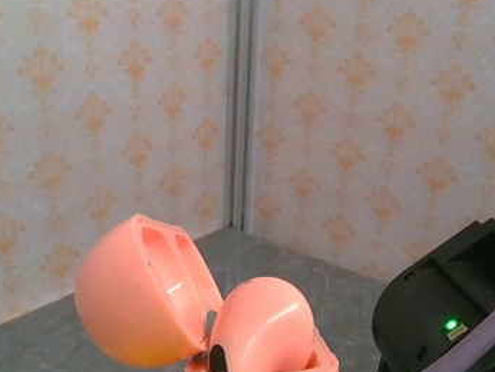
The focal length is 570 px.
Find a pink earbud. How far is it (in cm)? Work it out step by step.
Location: (261, 335)
Endpoints: (213, 327), (314, 327)
Apparent span = 314 - 213 = 101 px
True span ~ 1.5 cm
Distance from the camera = focal length * true span / apparent span = 570 * 1.5 / 101 = 8.5 cm
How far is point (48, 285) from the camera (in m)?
0.742
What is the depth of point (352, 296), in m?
0.774
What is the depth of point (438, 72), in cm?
74.2
